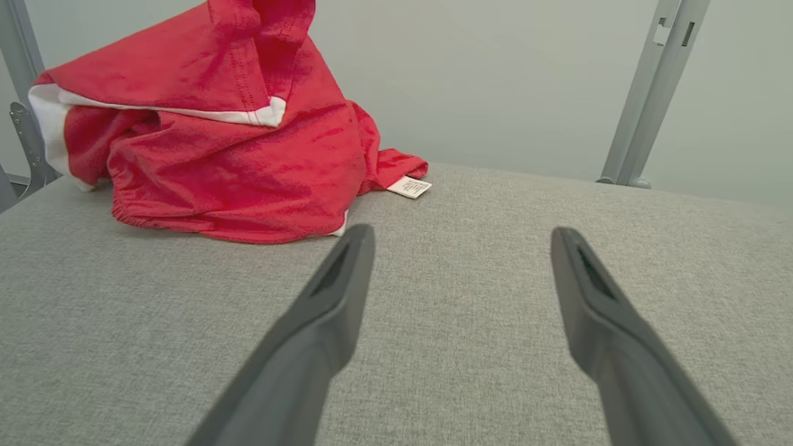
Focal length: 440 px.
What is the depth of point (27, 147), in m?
0.763
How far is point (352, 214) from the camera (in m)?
0.348
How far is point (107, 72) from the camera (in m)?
0.283
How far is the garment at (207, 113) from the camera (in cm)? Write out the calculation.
Physical size ~ 18.0 cm
Opposite edges: (151, 26), (289, 240)
Size in the image = sqrt((289 - 151)**2 + (240 - 26)**2) = 255 px
Depth = focal length * physical size / size in the image = 440 * 18.0 / 255 = 31.1 cm
